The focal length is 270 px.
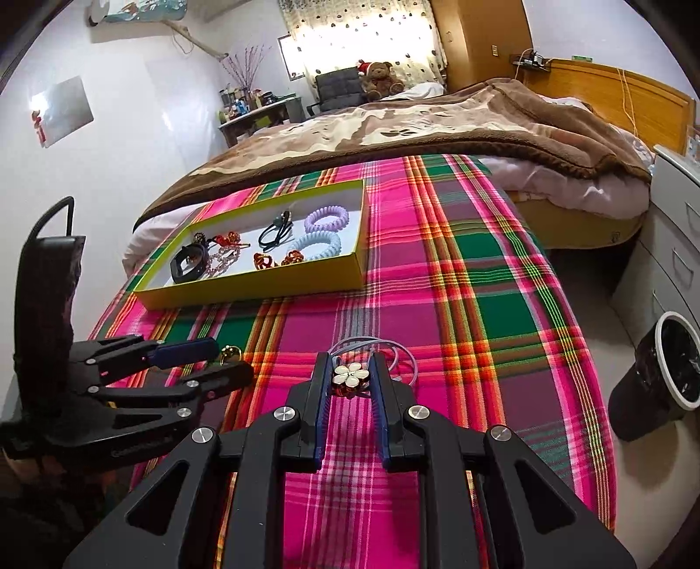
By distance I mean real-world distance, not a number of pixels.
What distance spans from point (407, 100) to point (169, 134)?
175.5cm

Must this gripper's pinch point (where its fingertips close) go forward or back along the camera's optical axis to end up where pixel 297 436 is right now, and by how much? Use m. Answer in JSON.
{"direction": "back", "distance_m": 0.057}

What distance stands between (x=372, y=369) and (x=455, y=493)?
0.065 m

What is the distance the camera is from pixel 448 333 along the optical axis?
16.3 centimetres

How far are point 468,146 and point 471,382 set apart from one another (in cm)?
51.5

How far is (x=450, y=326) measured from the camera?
0.167 m

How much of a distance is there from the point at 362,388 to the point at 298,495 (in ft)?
0.233

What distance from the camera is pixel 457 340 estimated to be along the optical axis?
15.8 centimetres

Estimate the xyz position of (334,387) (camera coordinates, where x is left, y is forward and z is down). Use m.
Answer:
(0.006, 0.117, 0.042)

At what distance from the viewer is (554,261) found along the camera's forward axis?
65.9 cm

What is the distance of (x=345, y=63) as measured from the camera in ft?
6.164

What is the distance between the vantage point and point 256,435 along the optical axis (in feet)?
0.221

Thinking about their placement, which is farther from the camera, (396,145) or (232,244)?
(396,145)

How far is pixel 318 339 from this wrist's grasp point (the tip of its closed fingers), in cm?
6.1

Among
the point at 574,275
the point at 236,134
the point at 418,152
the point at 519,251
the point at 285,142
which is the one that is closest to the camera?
the point at 519,251

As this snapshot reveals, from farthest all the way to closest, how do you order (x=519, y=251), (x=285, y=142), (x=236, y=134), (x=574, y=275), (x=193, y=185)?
(x=236, y=134), (x=285, y=142), (x=193, y=185), (x=574, y=275), (x=519, y=251)

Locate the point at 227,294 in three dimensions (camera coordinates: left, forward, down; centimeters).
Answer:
(11.0, 22.9, 0.0)

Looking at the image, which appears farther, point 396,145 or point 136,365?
point 396,145

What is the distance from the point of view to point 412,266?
0.213 m

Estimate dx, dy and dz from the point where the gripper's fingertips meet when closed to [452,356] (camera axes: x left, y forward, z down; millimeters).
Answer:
(-62, 22, 1)

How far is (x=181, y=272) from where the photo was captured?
0.288 m

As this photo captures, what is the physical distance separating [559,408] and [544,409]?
0.010 metres

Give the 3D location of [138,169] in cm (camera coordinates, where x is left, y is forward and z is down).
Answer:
(135.9, 121.4, -81.0)

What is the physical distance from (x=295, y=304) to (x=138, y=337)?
0.137 metres

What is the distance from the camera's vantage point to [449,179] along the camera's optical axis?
1.026 ft

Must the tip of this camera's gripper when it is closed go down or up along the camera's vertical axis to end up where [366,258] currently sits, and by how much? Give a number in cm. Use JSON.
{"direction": "up", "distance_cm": 6.7}
